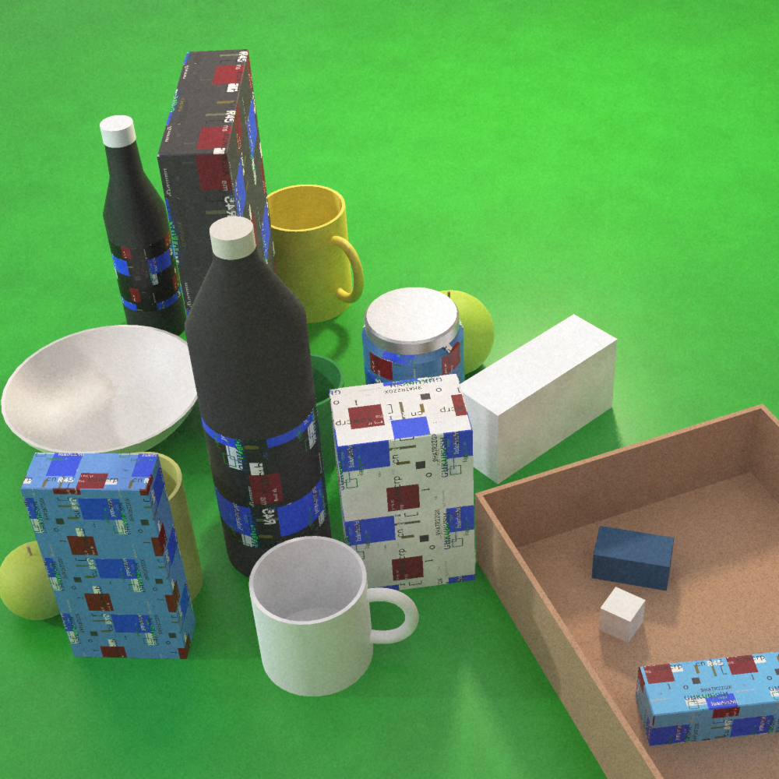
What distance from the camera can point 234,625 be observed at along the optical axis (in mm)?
1029

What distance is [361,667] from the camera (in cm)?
97.8

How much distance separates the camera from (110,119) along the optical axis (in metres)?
1.20

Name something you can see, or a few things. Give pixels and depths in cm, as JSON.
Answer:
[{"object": "mug", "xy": [315, 249], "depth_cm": 127.5}, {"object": "cube", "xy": [622, 615], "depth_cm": 98.1}]

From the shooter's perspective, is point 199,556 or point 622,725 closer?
point 622,725

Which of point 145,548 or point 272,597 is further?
point 272,597

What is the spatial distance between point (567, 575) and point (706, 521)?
13.2 cm

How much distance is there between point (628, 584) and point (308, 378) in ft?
1.00

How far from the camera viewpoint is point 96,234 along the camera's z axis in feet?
4.86

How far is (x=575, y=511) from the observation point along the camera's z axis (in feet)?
3.52

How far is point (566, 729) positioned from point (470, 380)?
12.46 inches

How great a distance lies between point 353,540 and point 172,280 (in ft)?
1.33

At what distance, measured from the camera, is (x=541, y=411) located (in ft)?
3.70

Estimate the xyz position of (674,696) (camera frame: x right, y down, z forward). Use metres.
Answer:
(0.197, 0.213, 0.908)

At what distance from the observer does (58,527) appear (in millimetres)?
920

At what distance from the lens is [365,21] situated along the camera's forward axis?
6.170ft

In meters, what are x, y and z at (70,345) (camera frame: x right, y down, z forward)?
(-0.305, -0.042, 1.252)

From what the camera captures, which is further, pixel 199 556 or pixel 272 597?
pixel 199 556
